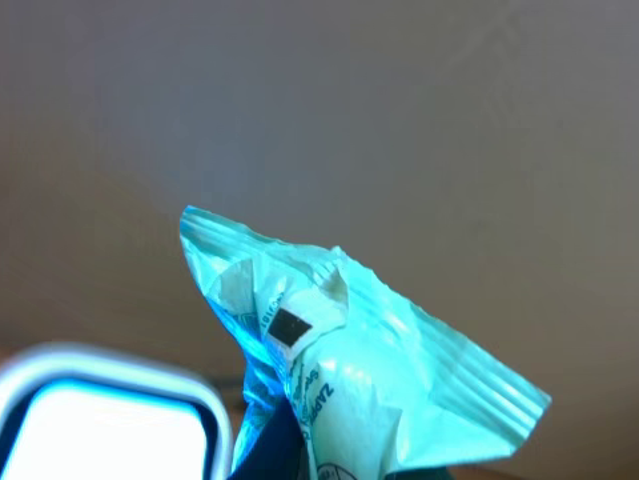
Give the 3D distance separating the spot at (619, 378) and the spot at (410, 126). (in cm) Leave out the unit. 33.5
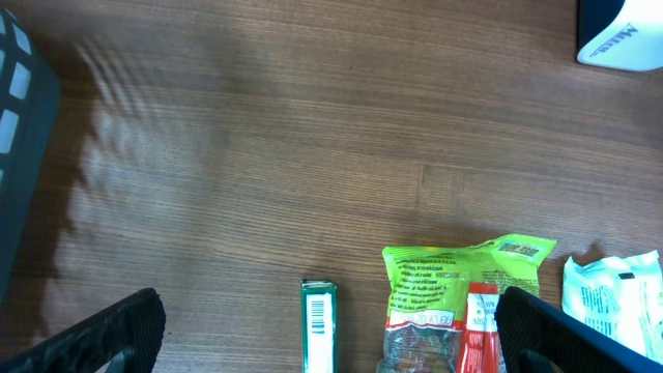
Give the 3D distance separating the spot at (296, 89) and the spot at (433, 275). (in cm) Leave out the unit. 18.3
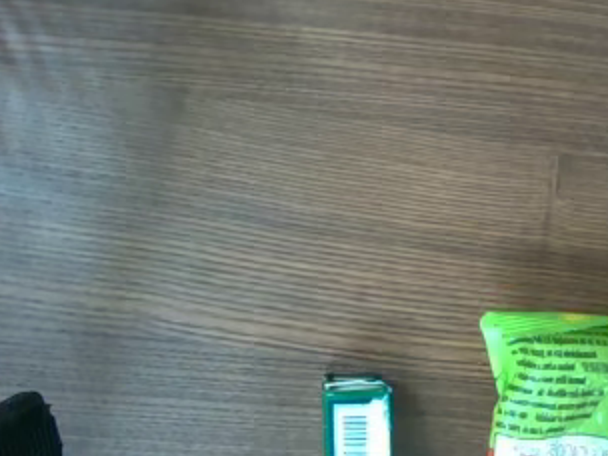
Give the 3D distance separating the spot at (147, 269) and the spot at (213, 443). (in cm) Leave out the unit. 7.4
